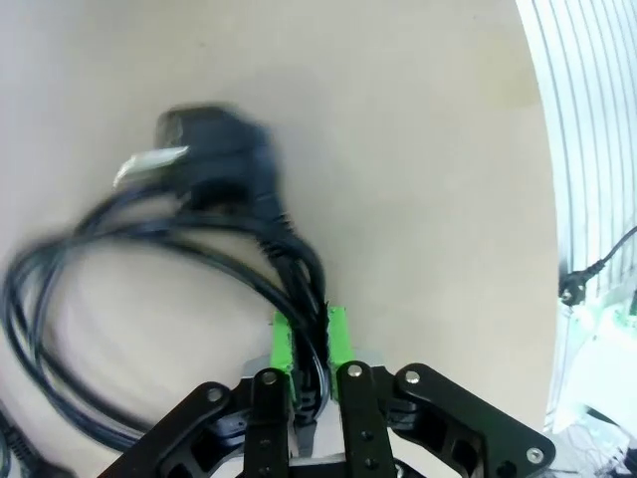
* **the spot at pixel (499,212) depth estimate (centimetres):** 16.7
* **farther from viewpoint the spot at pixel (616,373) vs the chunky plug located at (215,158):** spot at pixel (616,373)
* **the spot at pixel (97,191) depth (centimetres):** 13.2
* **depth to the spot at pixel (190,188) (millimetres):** 129
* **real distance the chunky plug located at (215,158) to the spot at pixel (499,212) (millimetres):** 136
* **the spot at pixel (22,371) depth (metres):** 0.144
